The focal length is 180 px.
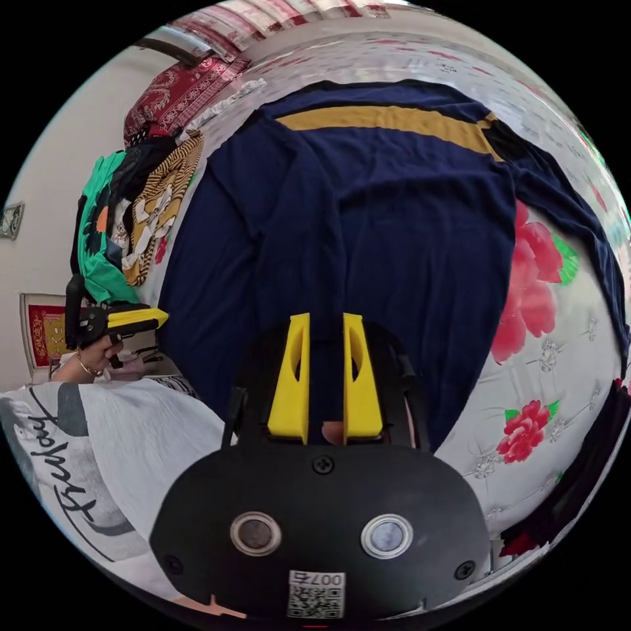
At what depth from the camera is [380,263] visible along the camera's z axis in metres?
0.154

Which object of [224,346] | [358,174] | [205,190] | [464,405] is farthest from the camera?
[205,190]

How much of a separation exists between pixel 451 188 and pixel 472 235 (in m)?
0.053

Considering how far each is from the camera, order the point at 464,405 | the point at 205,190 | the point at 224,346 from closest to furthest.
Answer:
the point at 464,405, the point at 224,346, the point at 205,190

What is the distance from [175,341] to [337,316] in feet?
0.941

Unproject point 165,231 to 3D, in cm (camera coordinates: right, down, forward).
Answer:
(-37.1, -22.6, 33.1)

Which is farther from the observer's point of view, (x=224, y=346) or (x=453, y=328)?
(x=224, y=346)

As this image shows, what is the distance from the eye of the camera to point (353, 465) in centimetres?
4.4

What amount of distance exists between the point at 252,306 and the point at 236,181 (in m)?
0.217

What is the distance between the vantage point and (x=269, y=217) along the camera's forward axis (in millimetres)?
199

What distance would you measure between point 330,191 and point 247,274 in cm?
13.4

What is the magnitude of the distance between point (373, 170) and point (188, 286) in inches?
12.08

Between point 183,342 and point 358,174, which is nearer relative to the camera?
point 358,174

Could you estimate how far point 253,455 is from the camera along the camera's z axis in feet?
0.151

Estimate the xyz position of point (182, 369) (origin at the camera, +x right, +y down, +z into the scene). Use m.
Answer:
(-0.227, 0.077, 0.259)

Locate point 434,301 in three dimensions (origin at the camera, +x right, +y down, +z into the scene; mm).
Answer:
(99, -19, 138)

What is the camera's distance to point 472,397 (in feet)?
0.400

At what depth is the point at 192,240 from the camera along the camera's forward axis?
0.263 metres

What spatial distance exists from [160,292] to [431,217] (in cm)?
49.4

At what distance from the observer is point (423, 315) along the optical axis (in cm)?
14.1

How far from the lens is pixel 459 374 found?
0.128 meters

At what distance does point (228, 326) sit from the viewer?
219mm
